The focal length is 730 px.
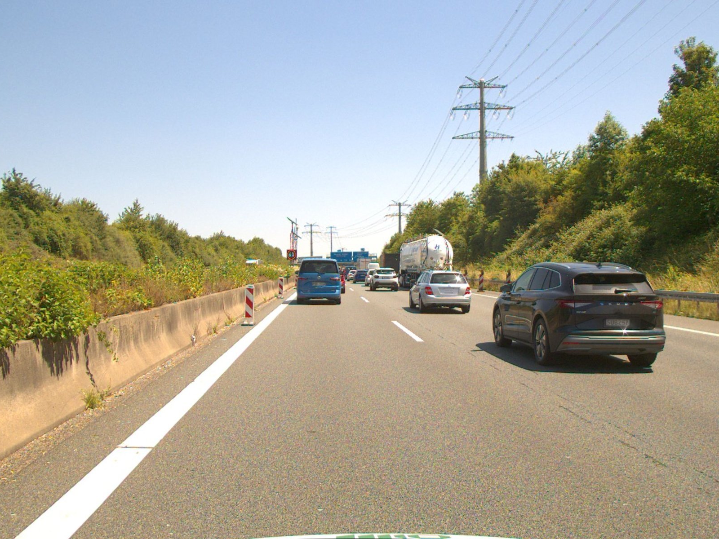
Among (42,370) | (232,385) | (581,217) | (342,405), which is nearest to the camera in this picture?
(42,370)

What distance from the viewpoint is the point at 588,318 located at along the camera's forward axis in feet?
35.2

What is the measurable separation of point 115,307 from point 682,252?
3200cm

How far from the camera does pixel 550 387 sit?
9354 millimetres

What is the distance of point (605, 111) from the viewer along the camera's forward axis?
59810mm

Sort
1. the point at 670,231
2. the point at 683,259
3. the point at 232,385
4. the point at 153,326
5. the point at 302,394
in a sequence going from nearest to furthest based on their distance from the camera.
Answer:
the point at 302,394, the point at 232,385, the point at 153,326, the point at 683,259, the point at 670,231

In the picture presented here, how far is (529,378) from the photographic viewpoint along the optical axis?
10065 millimetres

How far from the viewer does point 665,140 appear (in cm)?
3629

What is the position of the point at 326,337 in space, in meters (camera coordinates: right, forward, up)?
(-0.73, 16.04, -1.42)

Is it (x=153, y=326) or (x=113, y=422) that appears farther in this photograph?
(x=153, y=326)

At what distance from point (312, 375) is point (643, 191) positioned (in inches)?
1284

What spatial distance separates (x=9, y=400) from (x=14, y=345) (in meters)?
0.57

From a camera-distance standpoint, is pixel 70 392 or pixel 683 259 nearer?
pixel 70 392

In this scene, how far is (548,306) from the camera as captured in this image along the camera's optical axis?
37.3 feet

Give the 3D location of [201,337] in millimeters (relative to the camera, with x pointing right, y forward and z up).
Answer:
(-3205, 14718, -1315)

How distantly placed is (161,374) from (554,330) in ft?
19.4

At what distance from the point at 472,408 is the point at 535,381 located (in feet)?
7.42

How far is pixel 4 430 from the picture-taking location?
5.72m

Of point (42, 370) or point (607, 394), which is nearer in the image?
point (42, 370)

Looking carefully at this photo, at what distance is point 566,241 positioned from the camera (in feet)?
178

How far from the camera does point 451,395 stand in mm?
8781

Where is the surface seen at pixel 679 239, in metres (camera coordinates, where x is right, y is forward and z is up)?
(17.36, 39.44, 1.55)

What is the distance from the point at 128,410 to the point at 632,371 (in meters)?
7.25
